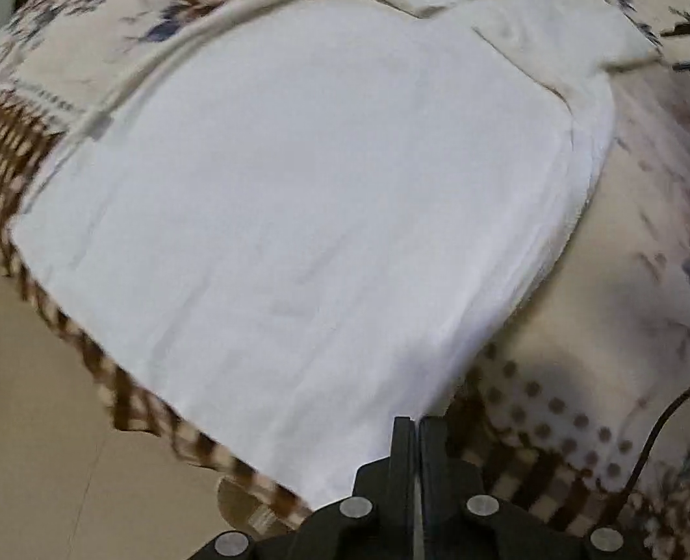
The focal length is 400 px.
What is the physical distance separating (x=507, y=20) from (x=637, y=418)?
0.369 metres

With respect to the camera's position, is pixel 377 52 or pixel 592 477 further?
pixel 377 52

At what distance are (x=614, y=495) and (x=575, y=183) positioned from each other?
21.7 cm

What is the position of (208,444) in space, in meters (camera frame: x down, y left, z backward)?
(0.093, 0.083, -0.208)

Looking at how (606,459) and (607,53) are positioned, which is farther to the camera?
(607,53)

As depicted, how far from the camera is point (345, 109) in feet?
0.886

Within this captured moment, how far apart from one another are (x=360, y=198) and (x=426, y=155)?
5.5 cm

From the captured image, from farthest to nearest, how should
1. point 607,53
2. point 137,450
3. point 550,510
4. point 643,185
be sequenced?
point 137,450, point 607,53, point 643,185, point 550,510

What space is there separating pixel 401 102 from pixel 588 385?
0.770ft

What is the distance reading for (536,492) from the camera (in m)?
0.187

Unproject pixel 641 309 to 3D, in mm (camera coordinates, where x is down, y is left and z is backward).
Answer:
(16, -204, -217)

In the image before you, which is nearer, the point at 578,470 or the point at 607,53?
the point at 578,470

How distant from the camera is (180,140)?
27.5 centimetres

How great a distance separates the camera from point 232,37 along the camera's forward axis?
1.025 ft

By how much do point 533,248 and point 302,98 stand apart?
19.7 cm

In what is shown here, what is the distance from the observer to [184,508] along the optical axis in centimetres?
66.5

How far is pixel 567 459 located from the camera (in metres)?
0.192

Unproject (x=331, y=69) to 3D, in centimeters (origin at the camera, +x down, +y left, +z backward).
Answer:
(-16.9, 1.6, -28.6)

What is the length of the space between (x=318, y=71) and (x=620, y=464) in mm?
361

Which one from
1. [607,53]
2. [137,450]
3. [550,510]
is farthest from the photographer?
[137,450]

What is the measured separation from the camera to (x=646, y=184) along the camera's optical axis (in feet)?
0.798

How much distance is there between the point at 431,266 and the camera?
22.7 centimetres

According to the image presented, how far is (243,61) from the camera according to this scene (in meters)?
0.298
